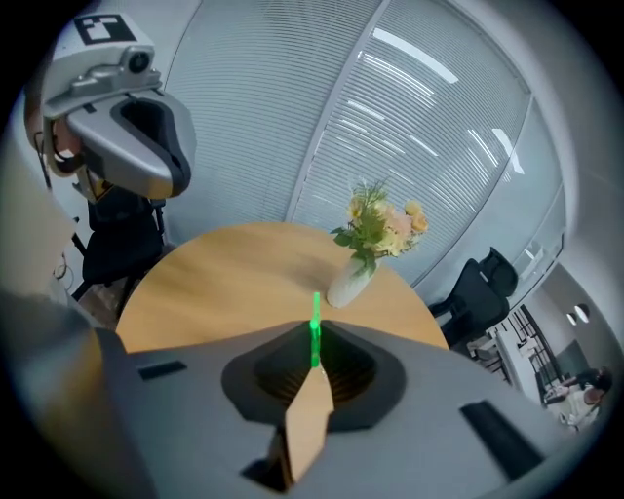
> When you look at this picture and think about how far things are from the camera, which would you say is nearer, the spot at [365, 268] or the spot at [338, 319]?
spot at [365, 268]
> When you look at this picture and think about how far things are from the camera, which would you say is nearer, the spot at [288, 171] or the spot at [264, 282]?
spot at [264, 282]
> When you look at this picture and think about how far things are from the camera, which would you say is nearer, the spot at [189, 237] or the spot at [404, 186]?
spot at [404, 186]
> i need the depth for the spot at [298, 125]
In inches, please. Number only.
22.7
